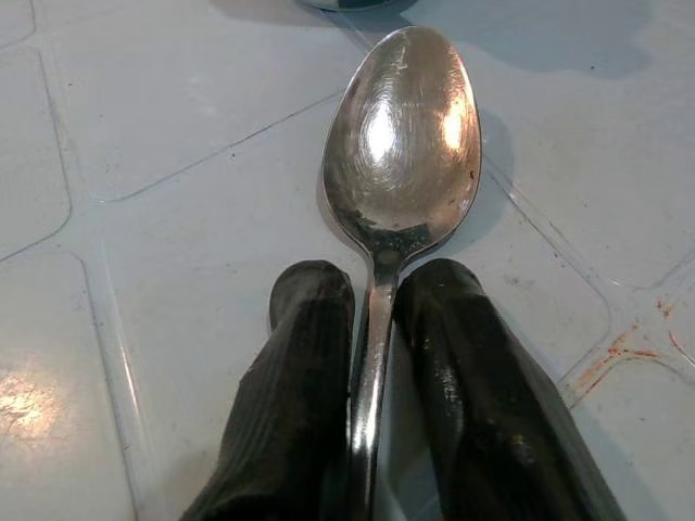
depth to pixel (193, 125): 13cm
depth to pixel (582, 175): 12cm
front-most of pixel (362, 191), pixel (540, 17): Pixel (362, 191)
